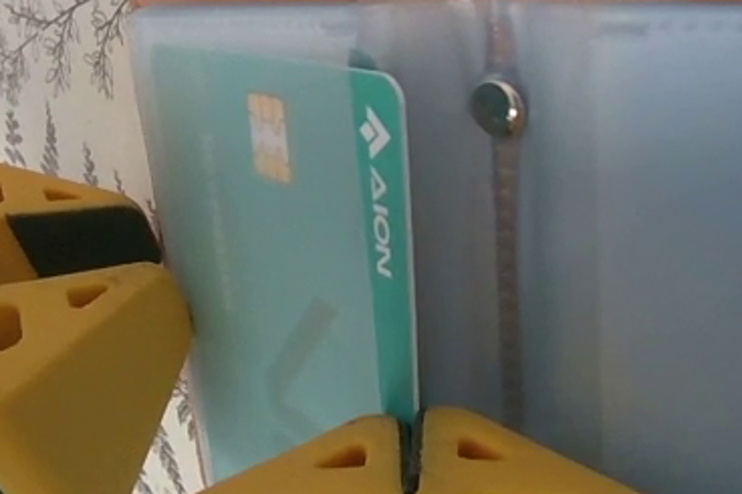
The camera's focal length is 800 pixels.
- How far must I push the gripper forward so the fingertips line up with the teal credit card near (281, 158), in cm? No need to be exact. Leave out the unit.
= 2
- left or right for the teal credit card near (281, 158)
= left
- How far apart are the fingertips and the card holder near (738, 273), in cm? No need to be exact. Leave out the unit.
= 4
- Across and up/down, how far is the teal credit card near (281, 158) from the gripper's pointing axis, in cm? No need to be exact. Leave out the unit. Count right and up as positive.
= -2, 3
